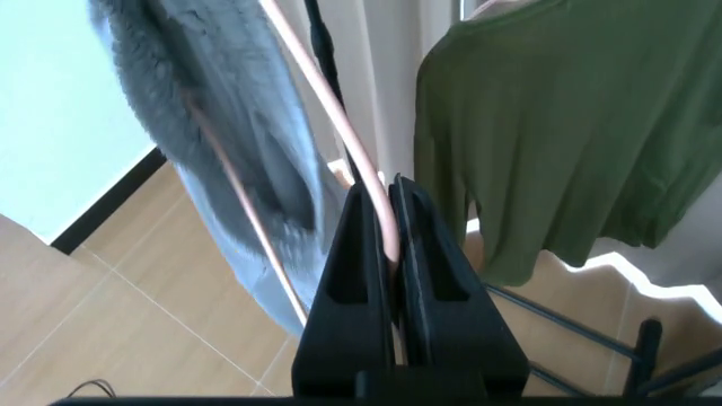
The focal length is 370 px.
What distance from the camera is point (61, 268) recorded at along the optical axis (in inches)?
59.86

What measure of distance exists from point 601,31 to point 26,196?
1.93m

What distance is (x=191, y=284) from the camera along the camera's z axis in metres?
1.35

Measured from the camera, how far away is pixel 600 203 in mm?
519

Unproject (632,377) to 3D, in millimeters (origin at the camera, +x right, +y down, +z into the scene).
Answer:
(677, 424, 885)

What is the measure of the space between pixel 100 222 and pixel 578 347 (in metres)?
1.87

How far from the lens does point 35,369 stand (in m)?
1.30

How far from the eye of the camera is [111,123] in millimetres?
1634

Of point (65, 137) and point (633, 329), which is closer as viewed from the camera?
point (633, 329)

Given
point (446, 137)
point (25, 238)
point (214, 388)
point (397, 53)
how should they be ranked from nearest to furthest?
point (446, 137) < point (397, 53) < point (214, 388) < point (25, 238)

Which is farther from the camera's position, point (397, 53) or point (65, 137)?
point (65, 137)

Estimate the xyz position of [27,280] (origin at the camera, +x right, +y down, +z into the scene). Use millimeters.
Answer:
(-1376, 317, 1518)

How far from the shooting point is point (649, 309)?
953mm

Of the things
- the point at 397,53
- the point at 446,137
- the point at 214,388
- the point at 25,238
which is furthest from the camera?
the point at 25,238

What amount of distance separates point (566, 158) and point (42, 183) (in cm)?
186.3

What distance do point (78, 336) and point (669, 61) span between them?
1767 mm

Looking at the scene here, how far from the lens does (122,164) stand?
1.74 metres

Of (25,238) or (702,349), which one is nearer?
(702,349)

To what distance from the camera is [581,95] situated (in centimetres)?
38.8

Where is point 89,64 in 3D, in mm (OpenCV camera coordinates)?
(-1069, -561, 1451)

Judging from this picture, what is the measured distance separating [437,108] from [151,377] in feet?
4.24

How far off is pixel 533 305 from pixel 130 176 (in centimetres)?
173.7

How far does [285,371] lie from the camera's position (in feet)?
3.67
